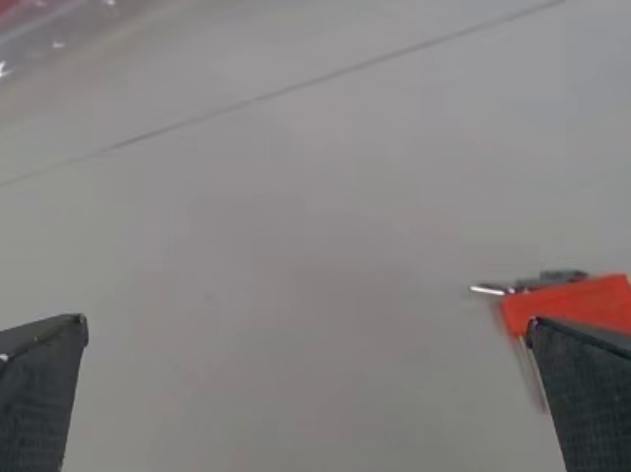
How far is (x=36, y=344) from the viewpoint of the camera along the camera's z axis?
77 mm

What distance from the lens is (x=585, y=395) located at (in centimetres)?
8.8

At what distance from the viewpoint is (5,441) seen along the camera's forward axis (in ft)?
0.216

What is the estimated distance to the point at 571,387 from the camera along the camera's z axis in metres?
0.092

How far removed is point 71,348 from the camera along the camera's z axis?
89mm

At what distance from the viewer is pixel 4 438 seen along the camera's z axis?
0.214 feet
